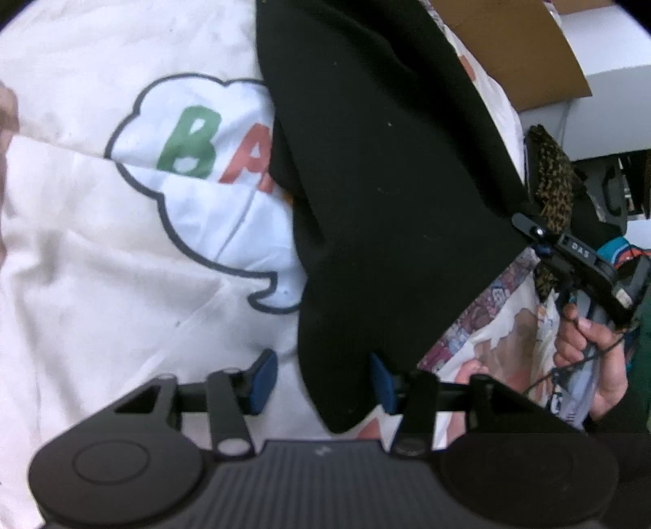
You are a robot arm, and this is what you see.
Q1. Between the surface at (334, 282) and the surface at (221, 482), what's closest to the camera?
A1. the surface at (221, 482)

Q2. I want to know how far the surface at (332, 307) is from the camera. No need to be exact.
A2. 0.15 m

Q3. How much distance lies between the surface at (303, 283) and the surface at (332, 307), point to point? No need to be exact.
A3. 0.02 m

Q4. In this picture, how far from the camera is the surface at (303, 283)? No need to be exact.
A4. 0.15 m

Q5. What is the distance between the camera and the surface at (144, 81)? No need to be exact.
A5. 0.10 m

